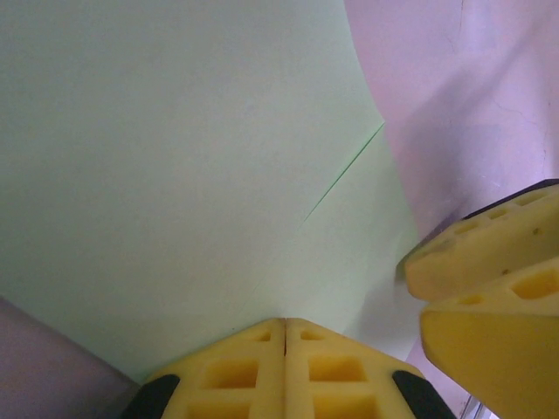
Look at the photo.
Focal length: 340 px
Looking through the camera, point (219, 13) is about 2.8 inches away.
The camera is separated from point (451, 131) by 6.0 inches.
The distance from point (219, 13) to point (31, 303) is 2.5 inches.
Point (176, 323) is at a depth of 2.9 inches.
The z-distance from the camera to point (251, 71) is 3.0 inches.
Looking at point (369, 51) and point (31, 303), the camera sits closer to point (31, 303).
The camera sees point (210, 75) at a depth of 2.8 inches.
